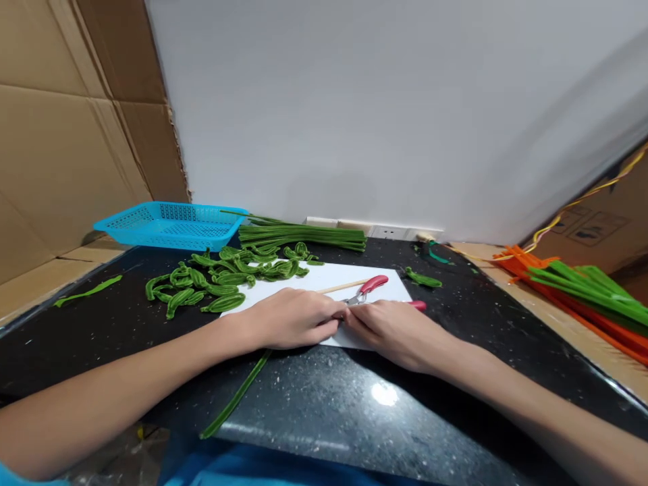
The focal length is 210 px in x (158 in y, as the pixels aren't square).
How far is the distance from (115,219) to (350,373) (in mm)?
585

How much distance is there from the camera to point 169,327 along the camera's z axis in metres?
0.253

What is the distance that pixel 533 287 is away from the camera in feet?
1.511

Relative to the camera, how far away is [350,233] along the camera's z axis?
1.714 feet

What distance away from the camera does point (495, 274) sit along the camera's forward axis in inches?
19.93

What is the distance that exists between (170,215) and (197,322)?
42.0 centimetres

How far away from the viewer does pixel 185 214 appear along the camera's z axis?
0.514 metres

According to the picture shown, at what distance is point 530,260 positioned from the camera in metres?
0.494

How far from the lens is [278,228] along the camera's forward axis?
485 millimetres

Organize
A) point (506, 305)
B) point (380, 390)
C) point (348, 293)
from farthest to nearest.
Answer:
1. point (506, 305)
2. point (348, 293)
3. point (380, 390)

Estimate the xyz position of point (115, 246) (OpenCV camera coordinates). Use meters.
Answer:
(-0.450, 0.010, 0.384)

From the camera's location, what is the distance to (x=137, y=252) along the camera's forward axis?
383 millimetres

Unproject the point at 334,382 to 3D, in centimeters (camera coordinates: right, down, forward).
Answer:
(1.0, 20.2, 23.6)

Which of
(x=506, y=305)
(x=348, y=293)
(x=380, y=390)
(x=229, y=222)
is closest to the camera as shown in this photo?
(x=380, y=390)

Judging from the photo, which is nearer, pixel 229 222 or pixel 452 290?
pixel 452 290

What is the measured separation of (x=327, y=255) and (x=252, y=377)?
1.026 ft

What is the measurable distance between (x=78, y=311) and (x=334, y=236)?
19.11 inches

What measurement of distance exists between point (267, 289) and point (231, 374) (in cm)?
16.3

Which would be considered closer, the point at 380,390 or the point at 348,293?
the point at 380,390

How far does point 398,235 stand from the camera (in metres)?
0.604

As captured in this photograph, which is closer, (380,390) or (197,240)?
(380,390)

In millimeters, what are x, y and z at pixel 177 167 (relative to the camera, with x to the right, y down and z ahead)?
(-343, -237, 443)

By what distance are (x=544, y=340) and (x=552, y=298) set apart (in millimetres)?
133
